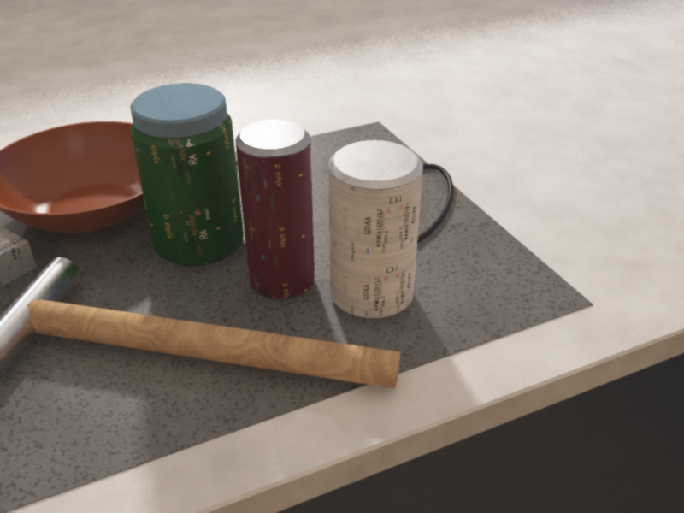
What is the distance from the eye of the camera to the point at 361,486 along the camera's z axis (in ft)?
3.816

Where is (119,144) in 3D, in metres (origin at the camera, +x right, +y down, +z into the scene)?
(-0.224, -0.112, 0.714)

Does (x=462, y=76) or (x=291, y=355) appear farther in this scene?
(x=462, y=76)

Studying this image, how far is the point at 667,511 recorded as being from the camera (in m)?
1.124

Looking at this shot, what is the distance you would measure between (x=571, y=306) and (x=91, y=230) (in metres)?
0.407

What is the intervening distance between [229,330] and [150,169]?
0.144 m

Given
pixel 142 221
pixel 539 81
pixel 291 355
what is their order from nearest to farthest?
1. pixel 291 355
2. pixel 142 221
3. pixel 539 81

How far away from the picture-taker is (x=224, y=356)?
49.0cm

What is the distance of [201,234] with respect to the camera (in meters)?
0.573

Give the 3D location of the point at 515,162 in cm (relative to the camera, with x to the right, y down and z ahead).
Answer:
(18.2, -9.8, 74.2)

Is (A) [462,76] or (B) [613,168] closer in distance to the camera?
(B) [613,168]

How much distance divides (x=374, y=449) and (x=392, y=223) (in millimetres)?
151

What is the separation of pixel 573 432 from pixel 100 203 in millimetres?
936

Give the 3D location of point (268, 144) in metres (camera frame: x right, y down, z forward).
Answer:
(-0.050, -0.077, 0.487)

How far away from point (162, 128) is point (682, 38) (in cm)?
85.3

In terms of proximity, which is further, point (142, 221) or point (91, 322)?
point (142, 221)

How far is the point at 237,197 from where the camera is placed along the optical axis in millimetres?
588

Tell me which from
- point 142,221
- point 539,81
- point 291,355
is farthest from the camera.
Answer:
point 539,81

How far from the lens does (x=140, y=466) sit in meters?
0.435

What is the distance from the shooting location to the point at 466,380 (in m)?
0.492

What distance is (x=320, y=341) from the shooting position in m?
0.487

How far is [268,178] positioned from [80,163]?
1.003 feet

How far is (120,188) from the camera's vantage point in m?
0.692
